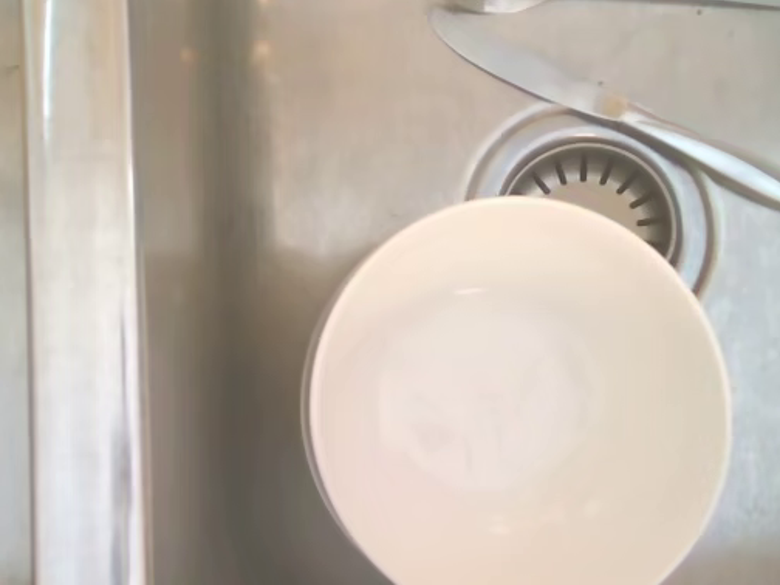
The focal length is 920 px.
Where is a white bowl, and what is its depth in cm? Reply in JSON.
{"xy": [520, 390], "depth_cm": 36.9}
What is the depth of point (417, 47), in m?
0.449
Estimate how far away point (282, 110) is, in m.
0.446
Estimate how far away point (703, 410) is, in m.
0.341
